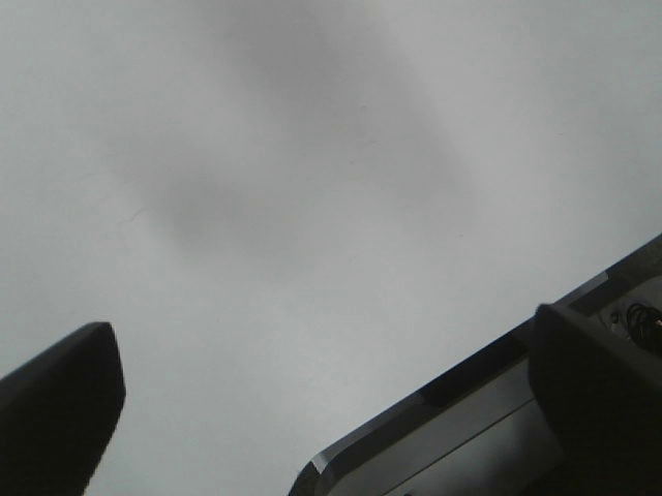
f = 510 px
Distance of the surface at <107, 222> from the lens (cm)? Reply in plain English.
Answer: The camera is 25.2 cm from the surface at <107, 222>.
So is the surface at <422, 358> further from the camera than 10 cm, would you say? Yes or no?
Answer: Yes.
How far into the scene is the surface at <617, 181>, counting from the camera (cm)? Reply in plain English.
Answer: I'd say 28.2 cm.
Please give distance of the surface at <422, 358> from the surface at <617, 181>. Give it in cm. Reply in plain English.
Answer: Roughly 14.4 cm.
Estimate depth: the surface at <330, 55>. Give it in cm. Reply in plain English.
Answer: It's 25.3 cm away.
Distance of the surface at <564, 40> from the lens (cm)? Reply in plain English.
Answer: About 26.9 cm from the camera.
